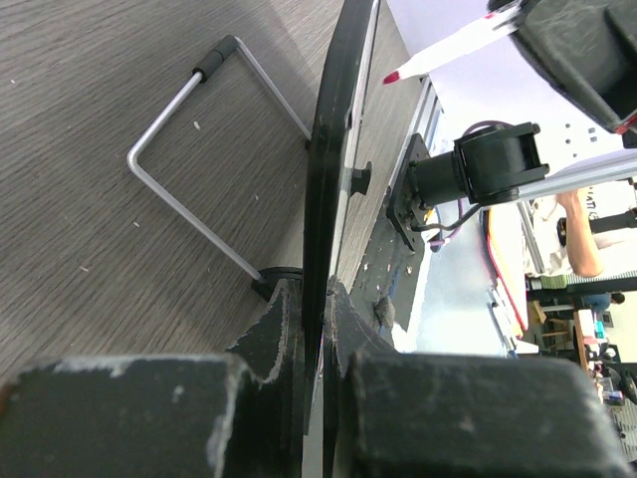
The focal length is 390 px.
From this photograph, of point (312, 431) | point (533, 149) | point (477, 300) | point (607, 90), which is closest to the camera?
point (607, 90)

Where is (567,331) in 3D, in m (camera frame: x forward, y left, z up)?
(3.041, -1.952, -0.707)

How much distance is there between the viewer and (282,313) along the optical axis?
4.14 inches

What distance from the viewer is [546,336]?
10.425ft

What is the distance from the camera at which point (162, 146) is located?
0.220 meters

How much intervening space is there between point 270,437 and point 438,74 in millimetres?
759

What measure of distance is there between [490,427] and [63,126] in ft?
0.684

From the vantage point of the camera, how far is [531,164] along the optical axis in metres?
0.431

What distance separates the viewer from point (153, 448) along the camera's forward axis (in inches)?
1.15

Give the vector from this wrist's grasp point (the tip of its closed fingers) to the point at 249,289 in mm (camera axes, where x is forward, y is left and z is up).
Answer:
(104, 42, -13)

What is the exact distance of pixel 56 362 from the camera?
34 millimetres

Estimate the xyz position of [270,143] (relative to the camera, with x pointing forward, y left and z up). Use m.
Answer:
(0.301, 0.038, 0.075)

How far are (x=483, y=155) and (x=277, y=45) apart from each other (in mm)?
255

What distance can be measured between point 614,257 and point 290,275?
1.434 meters

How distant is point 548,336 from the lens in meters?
3.169

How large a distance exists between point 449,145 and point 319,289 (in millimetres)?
722

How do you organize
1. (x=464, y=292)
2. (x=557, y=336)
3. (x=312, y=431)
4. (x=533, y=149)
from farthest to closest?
(x=557, y=336), (x=464, y=292), (x=533, y=149), (x=312, y=431)

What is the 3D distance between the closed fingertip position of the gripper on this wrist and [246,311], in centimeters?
11.0

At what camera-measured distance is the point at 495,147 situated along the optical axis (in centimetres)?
43.1

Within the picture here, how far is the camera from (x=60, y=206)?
6.70 inches

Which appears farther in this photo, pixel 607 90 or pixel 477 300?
pixel 477 300

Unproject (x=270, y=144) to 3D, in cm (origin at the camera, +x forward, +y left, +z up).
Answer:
(30.0, 3.8, 7.4)

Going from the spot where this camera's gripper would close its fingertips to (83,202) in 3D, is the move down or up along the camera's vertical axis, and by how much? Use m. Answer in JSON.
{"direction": "up", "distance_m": 0.036}

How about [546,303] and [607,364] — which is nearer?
[607,364]

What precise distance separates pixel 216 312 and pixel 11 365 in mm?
100

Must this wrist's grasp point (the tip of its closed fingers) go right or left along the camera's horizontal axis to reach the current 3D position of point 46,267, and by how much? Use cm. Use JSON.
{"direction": "left", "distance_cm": 11.1}
